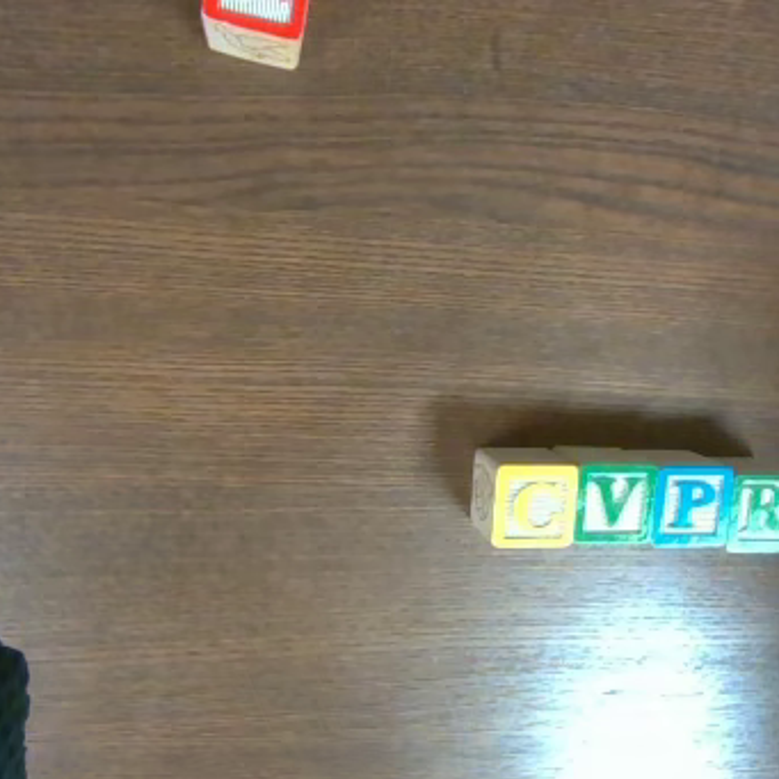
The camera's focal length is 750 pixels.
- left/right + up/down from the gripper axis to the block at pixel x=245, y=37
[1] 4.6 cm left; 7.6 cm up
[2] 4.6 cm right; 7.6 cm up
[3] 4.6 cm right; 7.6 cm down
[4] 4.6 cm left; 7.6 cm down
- [1]
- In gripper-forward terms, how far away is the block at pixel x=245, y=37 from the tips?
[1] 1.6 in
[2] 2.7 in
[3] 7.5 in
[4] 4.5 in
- [3]
